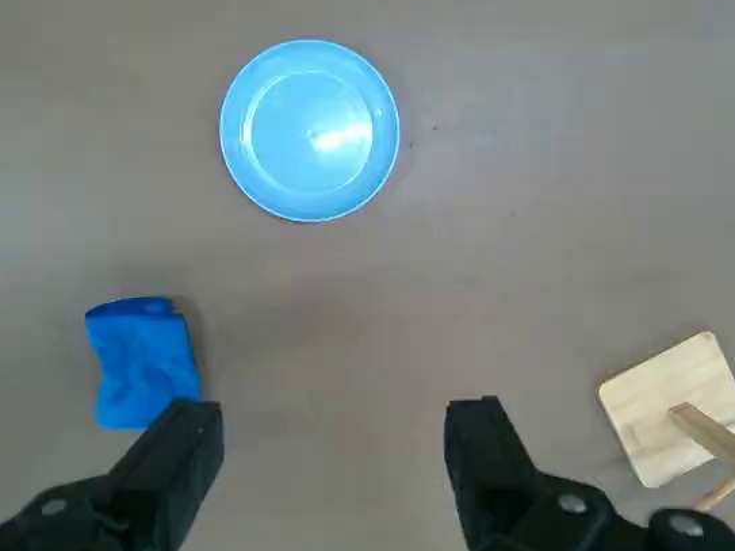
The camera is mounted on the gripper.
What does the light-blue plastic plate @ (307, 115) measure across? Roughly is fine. 0.20 metres
